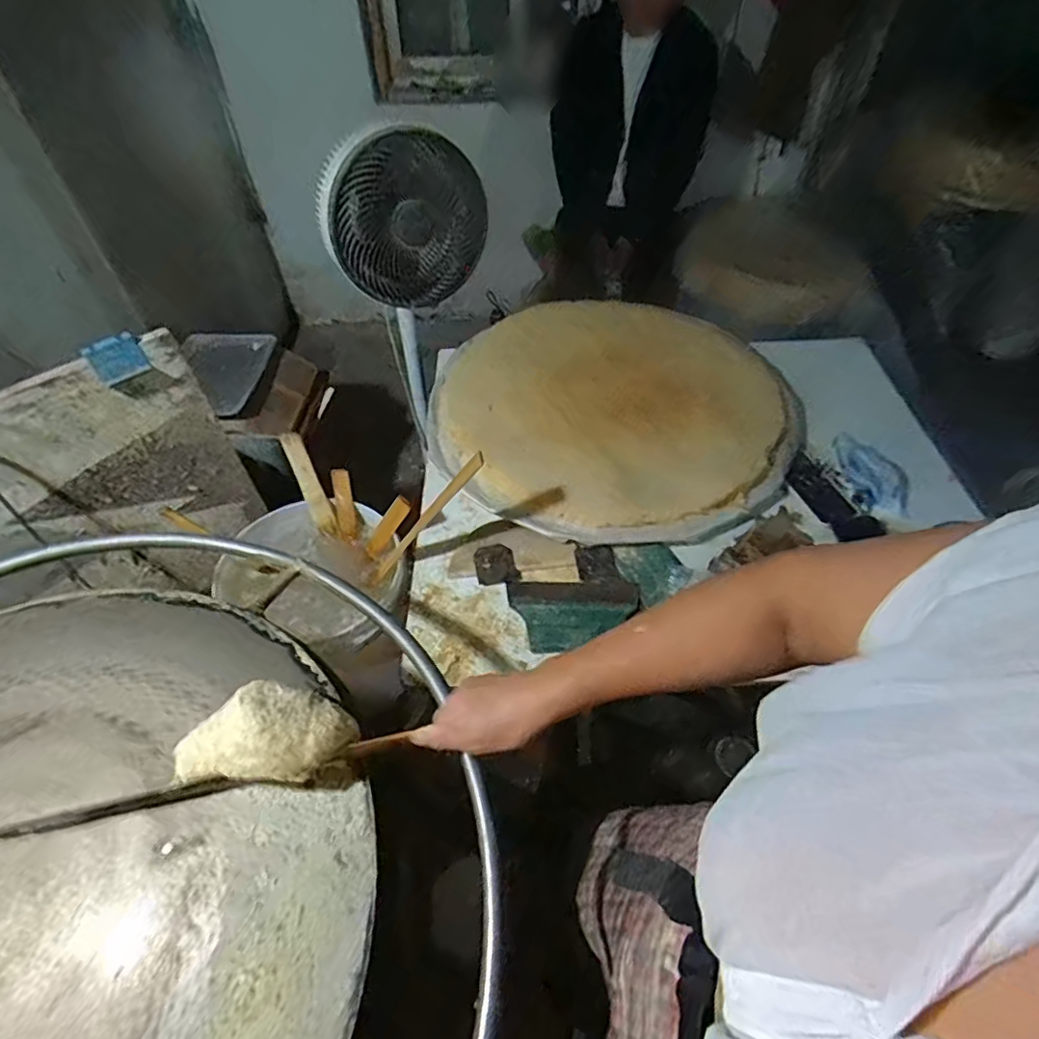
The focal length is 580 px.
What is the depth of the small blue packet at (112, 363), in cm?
81.7
